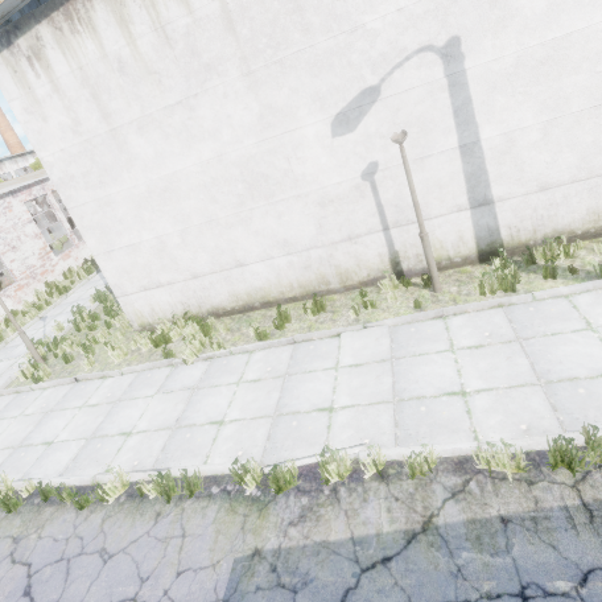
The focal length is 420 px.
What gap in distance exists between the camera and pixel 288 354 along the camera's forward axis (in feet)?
28.7

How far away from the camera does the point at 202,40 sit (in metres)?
7.80

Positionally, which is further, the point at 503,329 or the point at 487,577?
the point at 503,329

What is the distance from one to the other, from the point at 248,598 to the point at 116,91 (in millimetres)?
9235

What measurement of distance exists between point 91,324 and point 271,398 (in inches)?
334

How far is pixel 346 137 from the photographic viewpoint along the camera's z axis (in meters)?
8.38

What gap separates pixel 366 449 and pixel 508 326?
3316mm

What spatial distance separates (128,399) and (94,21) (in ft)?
26.2

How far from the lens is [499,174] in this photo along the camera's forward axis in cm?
834

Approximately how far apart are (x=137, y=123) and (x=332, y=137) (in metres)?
4.34

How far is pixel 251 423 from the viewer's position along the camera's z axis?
7.36 meters

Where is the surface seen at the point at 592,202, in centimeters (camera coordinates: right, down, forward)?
(564, -196, 836)

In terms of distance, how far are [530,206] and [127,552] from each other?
9.09 m

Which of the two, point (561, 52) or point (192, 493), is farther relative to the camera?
point (561, 52)

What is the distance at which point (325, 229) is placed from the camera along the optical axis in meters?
9.49

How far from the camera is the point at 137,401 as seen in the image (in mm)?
9062

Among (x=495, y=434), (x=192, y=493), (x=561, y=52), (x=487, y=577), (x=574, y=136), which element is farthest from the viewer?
(x=574, y=136)

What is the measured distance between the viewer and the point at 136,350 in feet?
36.9

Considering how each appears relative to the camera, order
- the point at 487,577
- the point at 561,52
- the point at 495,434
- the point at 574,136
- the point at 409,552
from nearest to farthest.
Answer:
the point at 487,577 < the point at 409,552 < the point at 495,434 < the point at 561,52 < the point at 574,136

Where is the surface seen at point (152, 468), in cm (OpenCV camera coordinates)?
(-248, 271, 720)

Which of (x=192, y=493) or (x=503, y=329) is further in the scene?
(x=503, y=329)

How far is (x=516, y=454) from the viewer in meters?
5.04

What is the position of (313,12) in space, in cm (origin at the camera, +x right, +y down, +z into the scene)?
(23, -536, 730)
